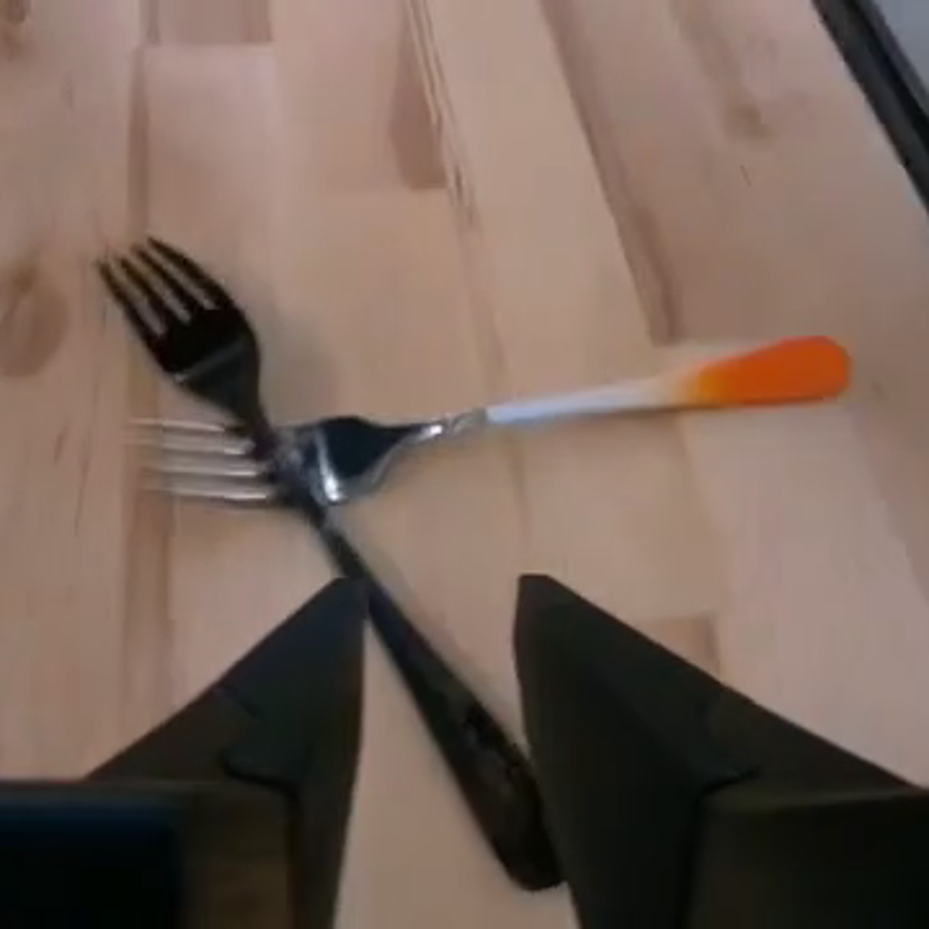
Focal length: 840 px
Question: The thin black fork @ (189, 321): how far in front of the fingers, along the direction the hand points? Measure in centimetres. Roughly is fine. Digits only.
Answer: 11

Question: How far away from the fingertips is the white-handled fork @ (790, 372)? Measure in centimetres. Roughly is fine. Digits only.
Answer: 14

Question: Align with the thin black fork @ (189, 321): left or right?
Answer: left

